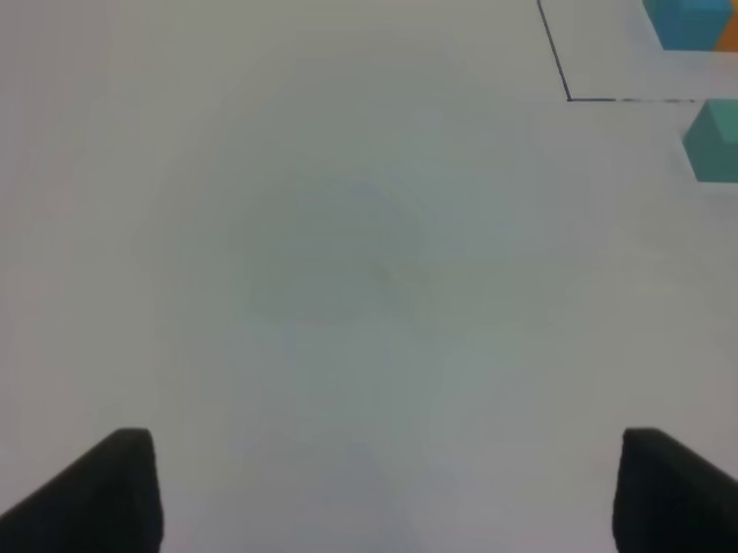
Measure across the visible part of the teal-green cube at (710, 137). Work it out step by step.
Actual size ≈ 5.5 cm
Endpoints: (710, 100), (710, 181)
Size in pixels = 181 − 100 = 81 px
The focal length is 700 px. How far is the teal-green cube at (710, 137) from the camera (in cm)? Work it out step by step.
Depth = focal length × actual size ÷ size in pixels = 700 × 5.5 ÷ 81 = 47.5 cm
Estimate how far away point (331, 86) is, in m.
0.512
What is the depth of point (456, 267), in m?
0.428
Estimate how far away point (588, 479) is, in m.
0.358
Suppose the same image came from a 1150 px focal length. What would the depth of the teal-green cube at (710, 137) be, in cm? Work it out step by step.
Depth = focal length × actual size ÷ size in pixels = 1150 × 5.5 ÷ 81 = 78.1 cm
